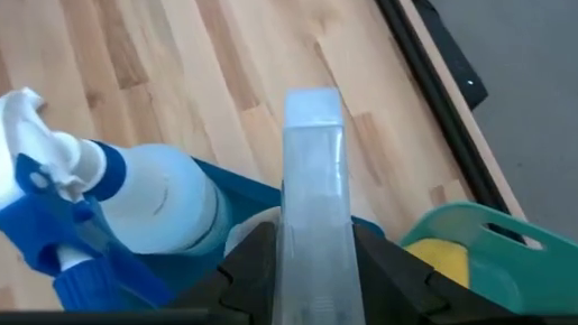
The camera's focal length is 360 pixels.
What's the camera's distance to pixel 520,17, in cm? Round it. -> The camera is 151 centimeters from pixel 520,17.
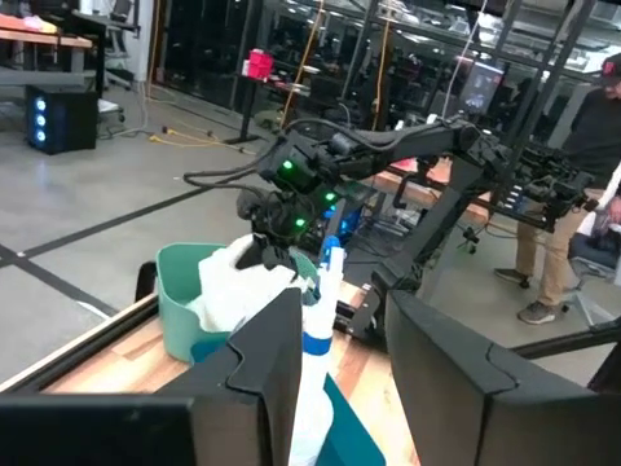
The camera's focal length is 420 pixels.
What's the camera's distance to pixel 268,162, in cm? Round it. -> The camera is 56 centimeters from pixel 268,162.
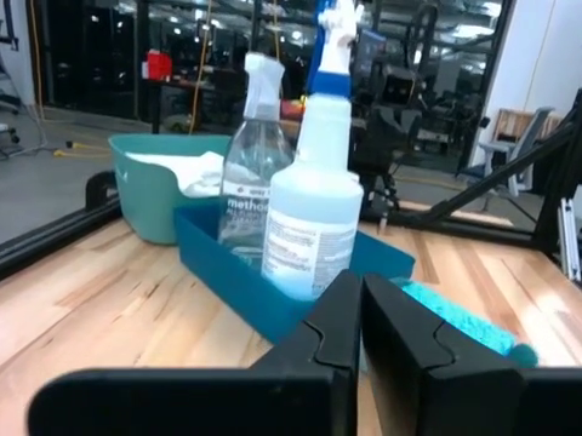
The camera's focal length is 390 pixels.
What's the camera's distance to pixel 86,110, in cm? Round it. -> The camera is 551 centimeters from pixel 86,110.
